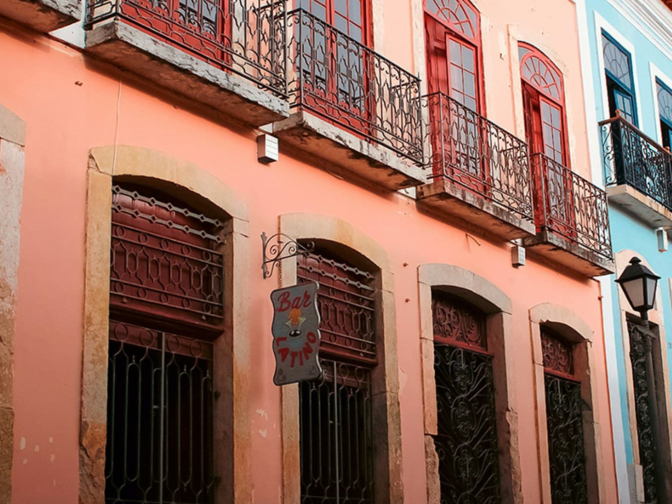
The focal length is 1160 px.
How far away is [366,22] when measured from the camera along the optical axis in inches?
419

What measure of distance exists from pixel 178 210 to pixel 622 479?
6.85m

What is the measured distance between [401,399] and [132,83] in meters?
3.60

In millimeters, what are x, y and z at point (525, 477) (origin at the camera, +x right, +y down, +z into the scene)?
(1824, 2172, 11193)

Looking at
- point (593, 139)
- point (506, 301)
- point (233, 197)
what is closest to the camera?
point (233, 197)

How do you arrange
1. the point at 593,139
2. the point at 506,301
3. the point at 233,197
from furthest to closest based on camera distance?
the point at 593,139 → the point at 506,301 → the point at 233,197

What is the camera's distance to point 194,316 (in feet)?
27.0

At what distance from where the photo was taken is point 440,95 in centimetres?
1084

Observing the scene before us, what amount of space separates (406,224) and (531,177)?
237cm

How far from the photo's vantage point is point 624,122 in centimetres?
1423

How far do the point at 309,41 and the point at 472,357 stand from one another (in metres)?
3.55

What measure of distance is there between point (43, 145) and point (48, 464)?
1943 millimetres

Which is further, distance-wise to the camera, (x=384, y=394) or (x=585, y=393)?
(x=585, y=393)

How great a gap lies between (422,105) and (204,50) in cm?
275

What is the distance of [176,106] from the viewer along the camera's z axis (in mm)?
8261

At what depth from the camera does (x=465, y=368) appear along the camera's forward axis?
11038mm

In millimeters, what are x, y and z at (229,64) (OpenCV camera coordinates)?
(-806, -1426, 8839)

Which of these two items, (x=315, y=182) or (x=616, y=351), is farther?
(x=616, y=351)

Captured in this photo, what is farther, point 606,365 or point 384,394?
point 606,365

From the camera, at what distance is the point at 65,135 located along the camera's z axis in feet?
24.2

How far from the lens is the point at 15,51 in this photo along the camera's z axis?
7.17 metres

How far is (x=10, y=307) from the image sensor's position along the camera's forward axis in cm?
677

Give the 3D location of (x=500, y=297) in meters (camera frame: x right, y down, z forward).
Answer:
(1.62, 0.45, 11.46)
